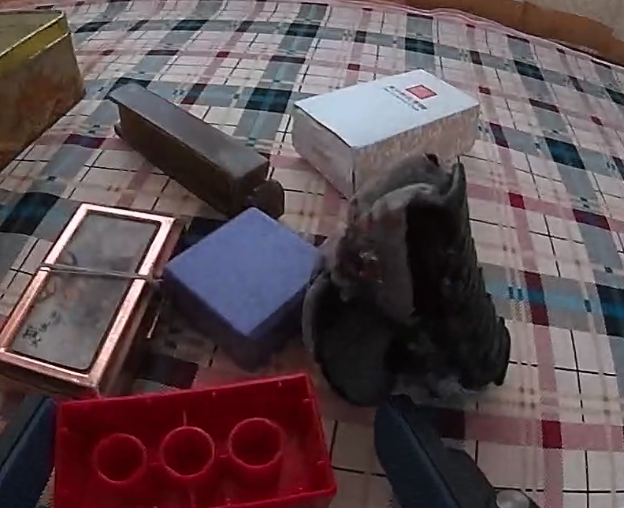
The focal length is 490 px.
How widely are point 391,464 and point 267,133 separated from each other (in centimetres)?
16.7

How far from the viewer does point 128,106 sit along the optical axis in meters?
0.194

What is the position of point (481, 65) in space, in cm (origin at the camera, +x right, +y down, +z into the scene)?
(12.3, -12.9, 30.7)

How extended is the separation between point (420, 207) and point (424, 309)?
1.05 inches

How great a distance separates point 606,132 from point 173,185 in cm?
26.6

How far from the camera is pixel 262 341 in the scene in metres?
0.130

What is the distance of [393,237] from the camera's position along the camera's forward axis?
10.0 centimetres

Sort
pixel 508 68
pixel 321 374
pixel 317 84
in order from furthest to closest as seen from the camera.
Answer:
pixel 508 68, pixel 317 84, pixel 321 374

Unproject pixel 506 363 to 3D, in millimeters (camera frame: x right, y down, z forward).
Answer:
(57, 30, 130)

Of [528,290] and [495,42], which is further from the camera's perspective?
[495,42]

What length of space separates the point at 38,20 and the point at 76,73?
0.148ft

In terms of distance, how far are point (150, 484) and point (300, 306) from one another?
65 mm

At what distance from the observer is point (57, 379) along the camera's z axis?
11.2 cm

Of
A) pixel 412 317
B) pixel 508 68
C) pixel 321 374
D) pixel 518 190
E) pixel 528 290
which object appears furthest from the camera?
pixel 508 68

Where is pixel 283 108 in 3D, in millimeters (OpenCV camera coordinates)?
(-13, -75, 244)

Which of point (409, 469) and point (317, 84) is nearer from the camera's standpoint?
point (409, 469)

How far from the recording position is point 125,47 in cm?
29.7

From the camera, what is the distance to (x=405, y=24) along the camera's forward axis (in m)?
0.342

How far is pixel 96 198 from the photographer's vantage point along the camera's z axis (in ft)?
0.617

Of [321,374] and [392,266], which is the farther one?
[321,374]

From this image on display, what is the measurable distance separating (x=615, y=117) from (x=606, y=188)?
10.7cm

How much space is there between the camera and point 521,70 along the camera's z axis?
1.019ft

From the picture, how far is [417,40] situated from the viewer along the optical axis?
1.067 ft
